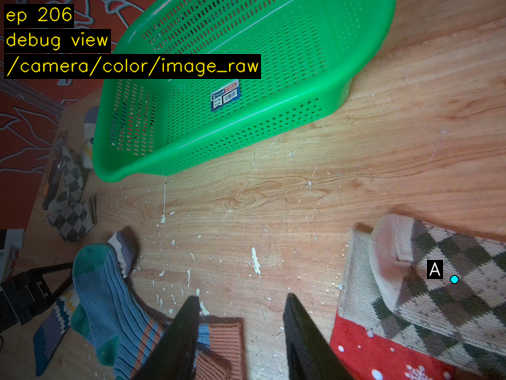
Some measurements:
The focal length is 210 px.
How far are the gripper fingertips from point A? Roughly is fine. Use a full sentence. Point A lies roughly 17 cm from the fingertips.
